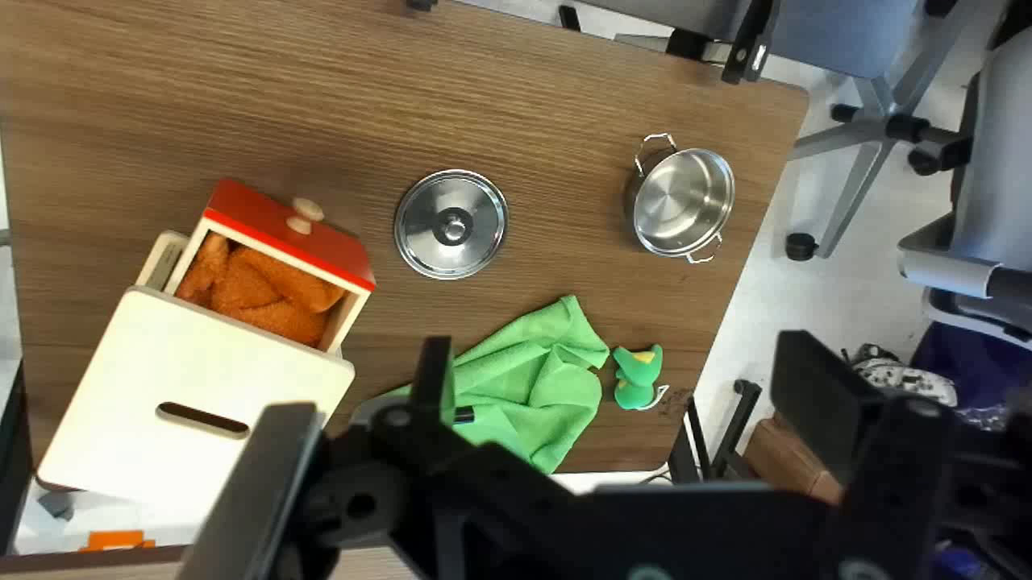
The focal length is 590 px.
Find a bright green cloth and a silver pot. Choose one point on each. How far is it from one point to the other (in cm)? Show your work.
Bright green cloth: pixel (533, 379), depth ≈ 58.8 cm
Silver pot: pixel (684, 200), depth ≈ 55.9 cm
Difference in the image plane ≈ 22.4 cm
Depth difference = 58.8 - 55.9 = 2.9 cm
Total distance = √(difference in the image plane² + depth difference²) = √(22.4² + 2.9²) = 22.6 cm
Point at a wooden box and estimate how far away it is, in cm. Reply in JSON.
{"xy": [193, 386], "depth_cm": 40.3}
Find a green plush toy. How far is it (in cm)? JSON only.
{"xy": [638, 376], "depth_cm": 63.6}
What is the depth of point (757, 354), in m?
1.826
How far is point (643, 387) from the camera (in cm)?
64.9
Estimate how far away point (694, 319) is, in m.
0.647
